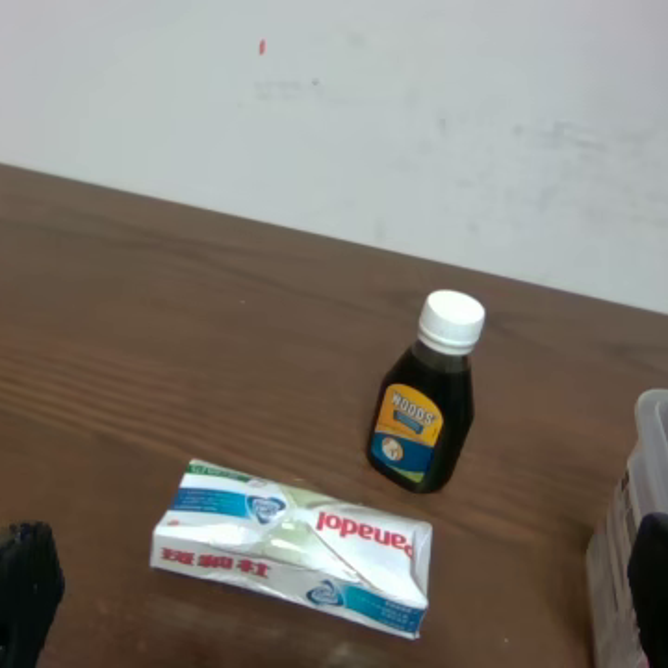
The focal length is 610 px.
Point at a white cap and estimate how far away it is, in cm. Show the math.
Position in the image: (448, 325)
Endpoints: (421, 312), (479, 332)
Size in the image = √((479 - 421)² + (332 - 312)²) = 61 px
True size ≈ 2.9 cm
Depth = focal length · true size / size in the image = 610 · 2.9 / 61 = 29.0 cm
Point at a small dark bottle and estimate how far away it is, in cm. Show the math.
Position in the image: (423, 418)
Endpoints: (387, 373), (472, 406)
Size in the image = √((472 - 387)² + (406 - 373)²) = 91 px
True size ≈ 4.7 cm
Depth = focal length · true size / size in the image = 610 · 4.7 / 91 = 31.5 cm
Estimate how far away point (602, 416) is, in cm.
43.4
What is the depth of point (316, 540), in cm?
26.1
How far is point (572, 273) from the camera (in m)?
0.595
